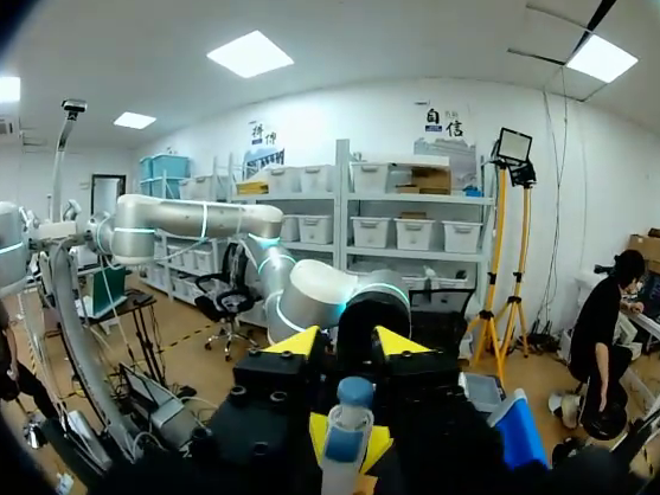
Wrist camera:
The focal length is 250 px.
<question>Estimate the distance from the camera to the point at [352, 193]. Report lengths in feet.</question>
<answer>6.1 feet</answer>
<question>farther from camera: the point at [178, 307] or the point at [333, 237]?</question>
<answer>the point at [178, 307]</answer>
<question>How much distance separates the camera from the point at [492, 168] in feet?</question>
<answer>5.9 feet</answer>
